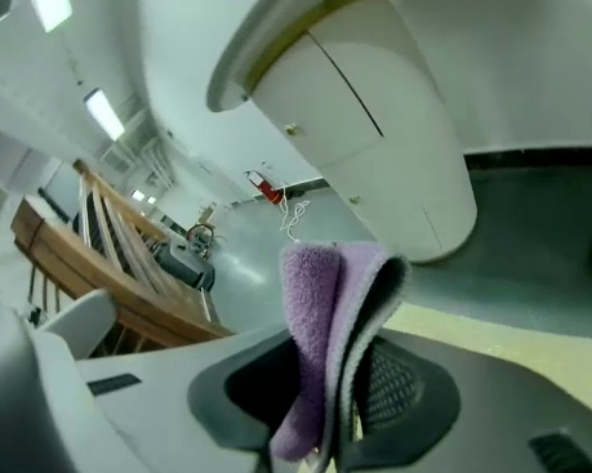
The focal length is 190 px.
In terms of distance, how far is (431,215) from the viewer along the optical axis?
1.364 feet

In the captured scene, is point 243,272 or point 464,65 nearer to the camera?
point 464,65

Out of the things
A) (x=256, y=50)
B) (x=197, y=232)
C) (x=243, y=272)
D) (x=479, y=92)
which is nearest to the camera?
(x=256, y=50)

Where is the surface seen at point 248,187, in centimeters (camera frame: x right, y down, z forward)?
(-68.4, -68.5, 271.1)

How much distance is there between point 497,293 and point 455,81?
0.667m

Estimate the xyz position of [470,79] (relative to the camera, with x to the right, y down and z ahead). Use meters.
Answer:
(0.522, -0.490, 0.349)

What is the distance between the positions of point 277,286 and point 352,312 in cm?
114.7

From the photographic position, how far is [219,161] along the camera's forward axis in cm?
247.6

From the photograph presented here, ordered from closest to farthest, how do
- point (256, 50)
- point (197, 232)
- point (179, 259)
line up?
point (256, 50)
point (179, 259)
point (197, 232)

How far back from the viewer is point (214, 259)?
2715mm

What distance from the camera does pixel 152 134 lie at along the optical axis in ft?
10.528

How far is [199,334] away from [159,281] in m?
0.806

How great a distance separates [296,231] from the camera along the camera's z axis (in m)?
1.435

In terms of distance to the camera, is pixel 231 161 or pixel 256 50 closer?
pixel 256 50

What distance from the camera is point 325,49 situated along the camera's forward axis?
0.222 meters

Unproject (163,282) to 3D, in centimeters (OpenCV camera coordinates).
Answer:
(-106.3, 37.2, 142.6)

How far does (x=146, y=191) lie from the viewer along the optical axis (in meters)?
4.723

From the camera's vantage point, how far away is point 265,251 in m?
1.620

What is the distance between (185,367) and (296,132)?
1.281 ft

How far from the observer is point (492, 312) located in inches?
13.66

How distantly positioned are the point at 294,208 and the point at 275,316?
962 millimetres

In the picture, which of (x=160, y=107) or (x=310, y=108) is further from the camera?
(x=160, y=107)

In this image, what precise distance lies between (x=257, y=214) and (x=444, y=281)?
7.261ft
